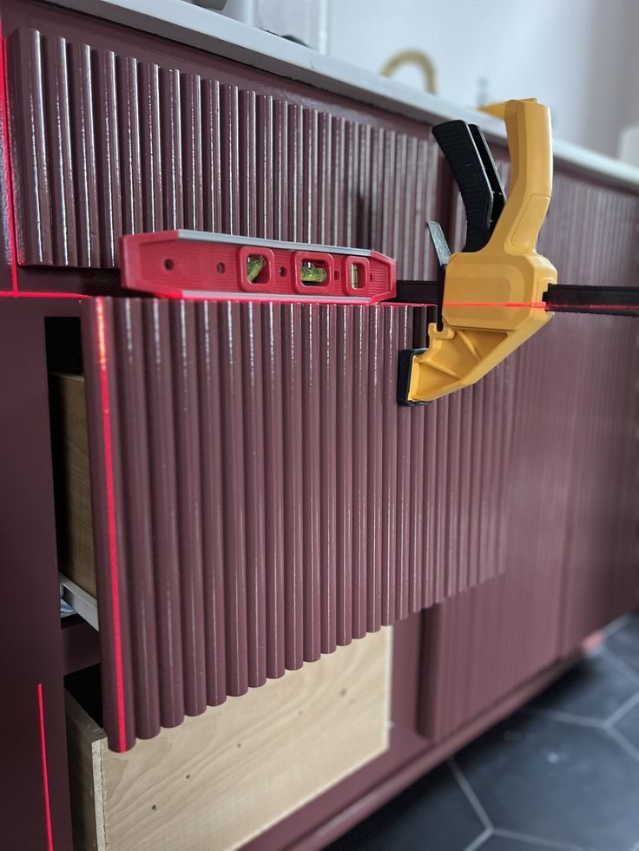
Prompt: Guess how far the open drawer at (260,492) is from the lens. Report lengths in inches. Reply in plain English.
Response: It's about 27.7 inches away.

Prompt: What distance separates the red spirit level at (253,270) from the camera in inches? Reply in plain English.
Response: 28.0 inches.

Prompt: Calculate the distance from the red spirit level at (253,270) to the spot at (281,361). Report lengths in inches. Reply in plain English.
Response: Straight line: 2.9 inches.

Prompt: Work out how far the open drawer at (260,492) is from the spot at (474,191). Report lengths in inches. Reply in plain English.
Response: Close to 11.1 inches.

